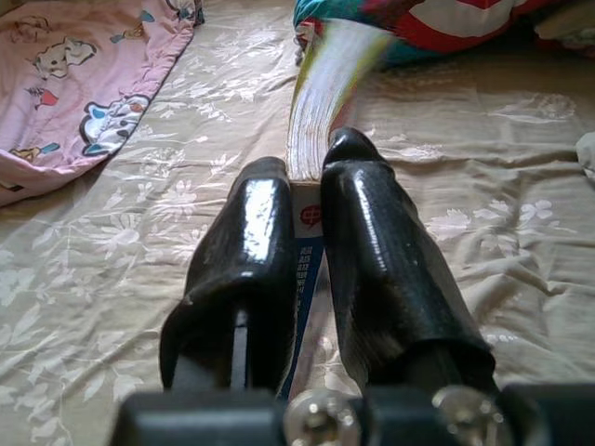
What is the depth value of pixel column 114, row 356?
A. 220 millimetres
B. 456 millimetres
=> B.
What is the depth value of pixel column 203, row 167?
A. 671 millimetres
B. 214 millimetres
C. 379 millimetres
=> A.
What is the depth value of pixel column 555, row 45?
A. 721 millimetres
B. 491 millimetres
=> A.
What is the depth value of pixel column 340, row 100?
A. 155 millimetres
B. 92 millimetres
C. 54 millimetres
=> B.
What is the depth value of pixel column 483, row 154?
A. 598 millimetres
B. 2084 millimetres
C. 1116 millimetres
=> A.
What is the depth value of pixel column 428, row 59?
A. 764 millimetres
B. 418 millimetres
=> A.
